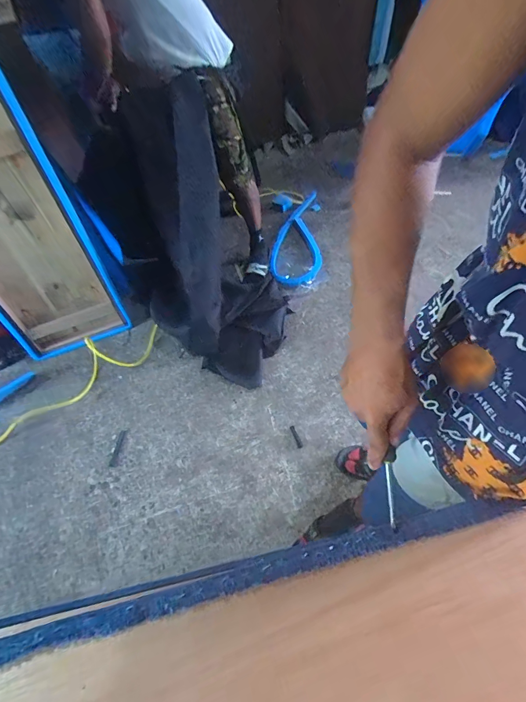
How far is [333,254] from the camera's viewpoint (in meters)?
1.828

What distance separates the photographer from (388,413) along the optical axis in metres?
0.383

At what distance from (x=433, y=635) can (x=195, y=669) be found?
0.260m

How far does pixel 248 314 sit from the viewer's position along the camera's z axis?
4.922 ft

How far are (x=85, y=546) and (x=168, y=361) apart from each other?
690 millimetres

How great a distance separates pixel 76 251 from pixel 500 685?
5.230 feet

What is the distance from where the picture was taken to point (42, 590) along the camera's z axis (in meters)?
1.001

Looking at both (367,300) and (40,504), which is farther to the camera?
(40,504)

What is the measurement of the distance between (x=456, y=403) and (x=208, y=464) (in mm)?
896

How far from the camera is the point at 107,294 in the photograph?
1.535m

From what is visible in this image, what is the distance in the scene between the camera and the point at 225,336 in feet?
4.698

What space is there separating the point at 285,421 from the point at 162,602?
34.12 inches

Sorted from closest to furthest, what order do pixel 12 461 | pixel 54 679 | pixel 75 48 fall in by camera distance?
1. pixel 54 679
2. pixel 12 461
3. pixel 75 48

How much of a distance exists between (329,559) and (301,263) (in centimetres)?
153.7

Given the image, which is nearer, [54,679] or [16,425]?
[54,679]

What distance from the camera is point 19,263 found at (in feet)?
4.204

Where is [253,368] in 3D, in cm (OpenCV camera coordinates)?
(-3.7, 6.9, 137.4)

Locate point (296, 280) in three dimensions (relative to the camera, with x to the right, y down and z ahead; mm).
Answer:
(159, -341, 1669)

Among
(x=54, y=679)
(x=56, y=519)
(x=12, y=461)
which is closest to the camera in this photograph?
(x=54, y=679)

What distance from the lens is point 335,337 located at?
4.783 feet

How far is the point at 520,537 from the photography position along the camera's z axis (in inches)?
16.75

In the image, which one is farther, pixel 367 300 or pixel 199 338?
pixel 199 338

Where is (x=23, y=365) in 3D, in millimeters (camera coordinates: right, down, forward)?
(-1074, 64, 1553)
